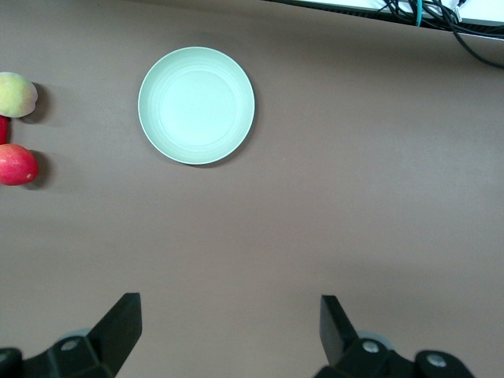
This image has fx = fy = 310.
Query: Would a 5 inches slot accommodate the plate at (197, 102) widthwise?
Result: no
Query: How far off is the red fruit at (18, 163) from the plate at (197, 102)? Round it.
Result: 14 inches
